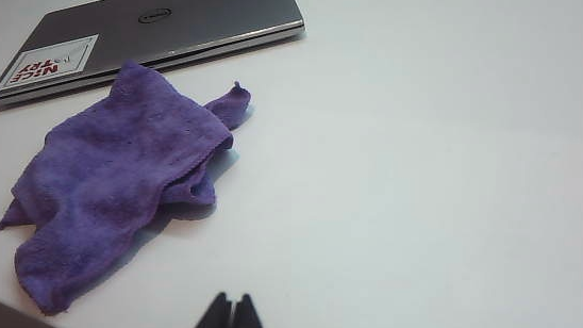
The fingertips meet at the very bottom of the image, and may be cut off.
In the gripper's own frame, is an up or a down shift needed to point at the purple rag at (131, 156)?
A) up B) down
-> B
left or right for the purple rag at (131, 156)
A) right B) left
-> B
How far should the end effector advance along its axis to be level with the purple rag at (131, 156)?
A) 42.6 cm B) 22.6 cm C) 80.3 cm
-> B
